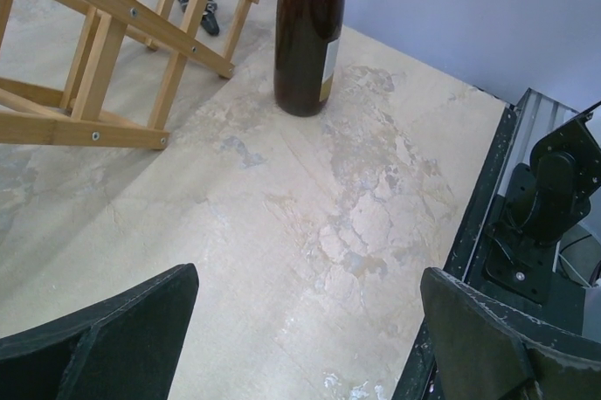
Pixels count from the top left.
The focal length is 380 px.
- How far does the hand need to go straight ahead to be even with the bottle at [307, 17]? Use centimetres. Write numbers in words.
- Thirty-three centimetres.
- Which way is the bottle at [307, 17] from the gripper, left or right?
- Left.
